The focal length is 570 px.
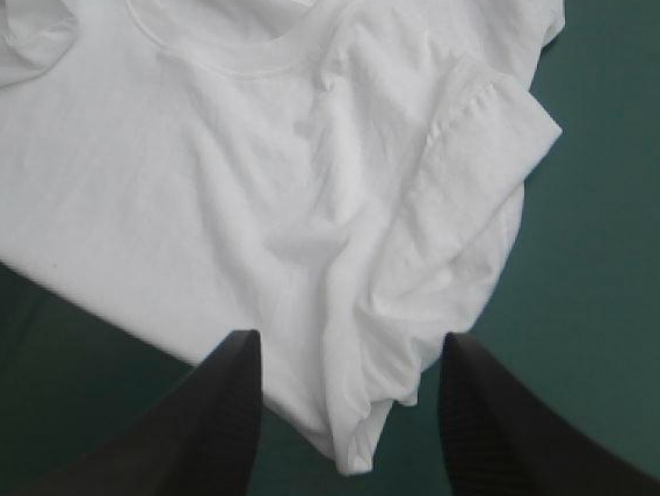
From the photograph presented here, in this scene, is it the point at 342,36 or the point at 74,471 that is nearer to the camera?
the point at 74,471

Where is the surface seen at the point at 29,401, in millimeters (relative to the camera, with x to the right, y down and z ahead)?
(-166, 85, 330)

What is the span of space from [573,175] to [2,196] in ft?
1.12

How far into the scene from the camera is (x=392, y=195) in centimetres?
33.0

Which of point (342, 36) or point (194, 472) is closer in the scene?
point (194, 472)

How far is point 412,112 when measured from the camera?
340 mm

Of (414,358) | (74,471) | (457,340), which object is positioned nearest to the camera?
(74,471)

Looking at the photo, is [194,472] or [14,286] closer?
[194,472]

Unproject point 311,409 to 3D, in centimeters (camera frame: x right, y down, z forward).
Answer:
(-0.9, 8.2, 29.6)

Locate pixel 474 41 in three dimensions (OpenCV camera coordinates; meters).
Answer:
(0.090, -0.128, 0.348)

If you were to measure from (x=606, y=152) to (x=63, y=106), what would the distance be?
335 millimetres

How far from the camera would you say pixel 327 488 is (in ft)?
1.00

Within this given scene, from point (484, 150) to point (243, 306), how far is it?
0.524ft

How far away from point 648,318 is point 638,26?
6.96 inches

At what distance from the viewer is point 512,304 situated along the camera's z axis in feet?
1.03

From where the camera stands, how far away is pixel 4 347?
33.8 centimetres

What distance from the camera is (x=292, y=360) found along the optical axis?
311 mm

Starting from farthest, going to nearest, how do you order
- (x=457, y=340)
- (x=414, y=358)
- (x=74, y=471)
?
(x=414, y=358)
(x=457, y=340)
(x=74, y=471)

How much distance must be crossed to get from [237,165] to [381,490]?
0.20m

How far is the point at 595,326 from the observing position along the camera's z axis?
30.6 centimetres

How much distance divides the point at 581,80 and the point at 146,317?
289 mm

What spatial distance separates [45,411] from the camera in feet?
1.07

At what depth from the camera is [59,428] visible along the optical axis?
32.5cm
